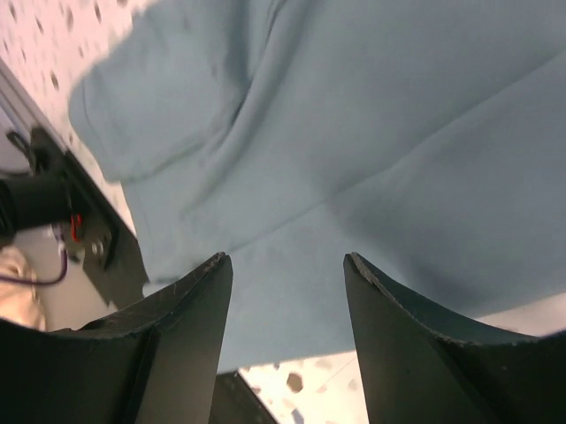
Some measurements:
[INFO] claw tip to the blue cloth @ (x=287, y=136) distance: 9 cm
